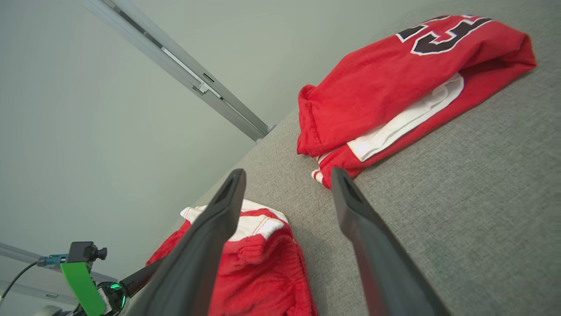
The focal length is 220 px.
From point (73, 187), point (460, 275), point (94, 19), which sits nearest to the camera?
point (460, 275)

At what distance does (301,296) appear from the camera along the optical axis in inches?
6.43

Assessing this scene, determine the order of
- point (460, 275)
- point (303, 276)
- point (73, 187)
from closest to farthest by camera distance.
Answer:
point (460, 275), point (303, 276), point (73, 187)

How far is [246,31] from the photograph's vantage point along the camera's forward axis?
0.53 m

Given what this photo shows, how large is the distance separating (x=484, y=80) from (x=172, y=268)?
0.812 feet

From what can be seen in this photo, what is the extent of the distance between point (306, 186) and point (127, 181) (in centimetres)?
68.2

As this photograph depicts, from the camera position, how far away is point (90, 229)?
2.416 feet

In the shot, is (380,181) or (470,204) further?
(380,181)

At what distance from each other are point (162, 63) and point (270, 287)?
1.943 feet

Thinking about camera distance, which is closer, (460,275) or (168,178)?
(460,275)

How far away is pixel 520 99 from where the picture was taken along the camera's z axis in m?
0.15

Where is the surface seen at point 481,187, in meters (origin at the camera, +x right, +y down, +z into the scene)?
(0.136, 0.021, 0.140)

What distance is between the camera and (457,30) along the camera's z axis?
0.622 ft

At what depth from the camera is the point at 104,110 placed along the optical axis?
57.1 centimetres

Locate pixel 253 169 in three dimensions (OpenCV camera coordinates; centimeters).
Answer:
(-4.3, 2.1, 35.4)

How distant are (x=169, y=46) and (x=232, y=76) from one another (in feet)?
0.56

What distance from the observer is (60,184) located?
2.089ft

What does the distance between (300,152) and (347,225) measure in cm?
18.5

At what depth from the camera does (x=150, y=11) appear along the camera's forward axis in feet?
1.60

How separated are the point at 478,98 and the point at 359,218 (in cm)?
18.1

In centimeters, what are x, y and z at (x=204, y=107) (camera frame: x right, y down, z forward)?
(-22.2, -14.4, 62.9)

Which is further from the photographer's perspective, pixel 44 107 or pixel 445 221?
pixel 44 107

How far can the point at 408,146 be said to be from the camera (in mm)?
191
